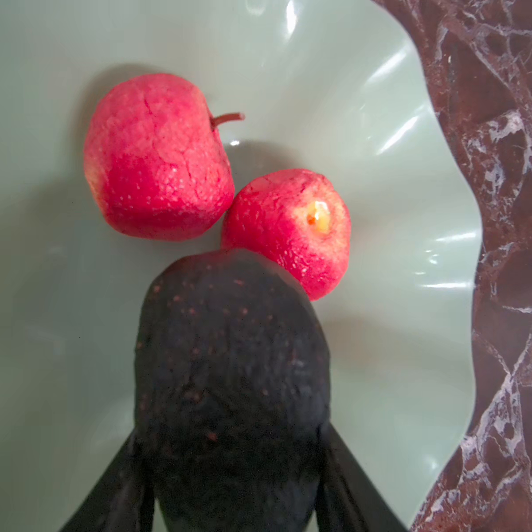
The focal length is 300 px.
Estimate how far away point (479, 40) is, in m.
0.243
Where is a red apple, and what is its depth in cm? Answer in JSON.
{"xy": [289, 215], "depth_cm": 10.7}
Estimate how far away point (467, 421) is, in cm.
11.3
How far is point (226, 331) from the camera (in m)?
0.068
